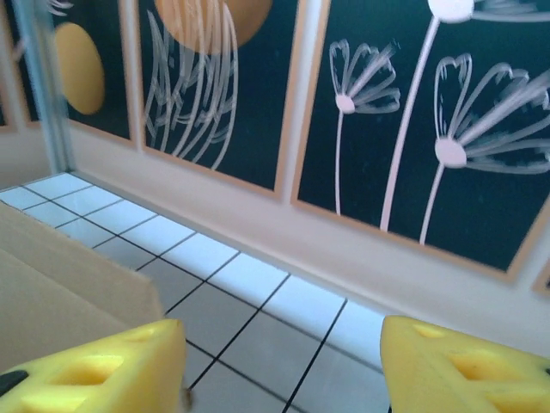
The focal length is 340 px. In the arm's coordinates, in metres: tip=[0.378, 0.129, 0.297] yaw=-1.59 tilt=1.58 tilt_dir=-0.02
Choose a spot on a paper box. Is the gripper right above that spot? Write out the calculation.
Paper box: pixel (51, 275)
Where the gripper would land: below the image
Gap right in the image ≈ -0.128 m
Gap up in the image ≈ 0.095 m
Image right, in the arm's axes = (cos(yaw), sin(yaw)) = (cos(-1.59), sin(-1.59)) = (-0.019, -1.000)
Image up, in the arm's axes = (-sin(yaw), cos(yaw)) = (1.000, -0.019)
Move = gap right × image right + gap up × image up = -0.128 × (-0.019, -1.000) + 0.095 × (1.000, -0.019) = (0.097, 0.126) m
Goal = tip + move = (0.378, 0.129) + (0.097, 0.126) = (0.475, 0.255) m
Length of the move = √(0.097² + 0.126²) = 0.159 m
Lined up (within 0.02 m)? 0.159 ≥ 0.02, so no
